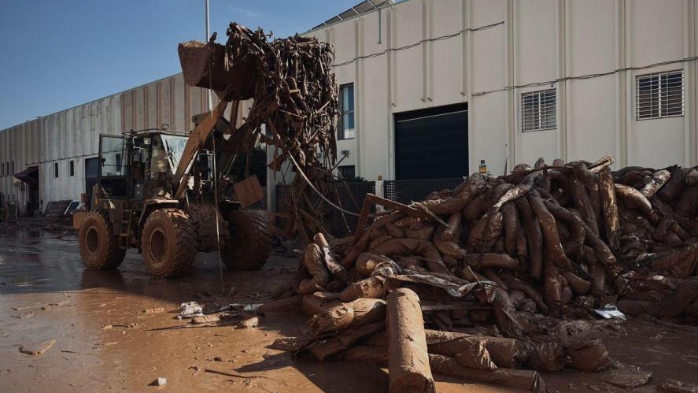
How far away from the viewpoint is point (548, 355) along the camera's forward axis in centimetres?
447

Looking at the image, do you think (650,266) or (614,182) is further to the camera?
(614,182)

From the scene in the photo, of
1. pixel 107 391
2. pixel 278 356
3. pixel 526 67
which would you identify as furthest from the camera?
pixel 526 67

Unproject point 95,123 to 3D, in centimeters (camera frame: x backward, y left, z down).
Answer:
(-3975, 1931, -559)

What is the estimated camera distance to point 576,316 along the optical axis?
6242 mm

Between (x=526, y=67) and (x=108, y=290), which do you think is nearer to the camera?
(x=108, y=290)

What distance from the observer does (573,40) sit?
15057 mm

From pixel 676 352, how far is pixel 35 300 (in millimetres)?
9126

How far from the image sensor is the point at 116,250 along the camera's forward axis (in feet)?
39.3

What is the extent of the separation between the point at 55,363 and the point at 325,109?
5.84 metres

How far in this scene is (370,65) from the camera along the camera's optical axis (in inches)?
788

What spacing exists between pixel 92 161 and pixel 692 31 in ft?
125

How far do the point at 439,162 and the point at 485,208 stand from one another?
1160 centimetres

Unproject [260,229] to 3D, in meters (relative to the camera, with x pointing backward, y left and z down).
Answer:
(-11.25, 1.93, 0.72)

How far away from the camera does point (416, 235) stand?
715 centimetres

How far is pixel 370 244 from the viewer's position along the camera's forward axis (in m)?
7.38

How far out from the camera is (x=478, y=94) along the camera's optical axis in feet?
56.0

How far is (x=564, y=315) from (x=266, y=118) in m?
5.68

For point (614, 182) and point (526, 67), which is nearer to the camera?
point (614, 182)

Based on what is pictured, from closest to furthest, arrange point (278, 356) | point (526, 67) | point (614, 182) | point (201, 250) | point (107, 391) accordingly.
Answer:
1. point (107, 391)
2. point (278, 356)
3. point (614, 182)
4. point (201, 250)
5. point (526, 67)

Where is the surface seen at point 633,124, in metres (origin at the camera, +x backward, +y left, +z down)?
(-14.26, -8.06, -2.03)

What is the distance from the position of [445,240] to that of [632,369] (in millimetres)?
2907

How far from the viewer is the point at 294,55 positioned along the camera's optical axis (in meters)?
8.88
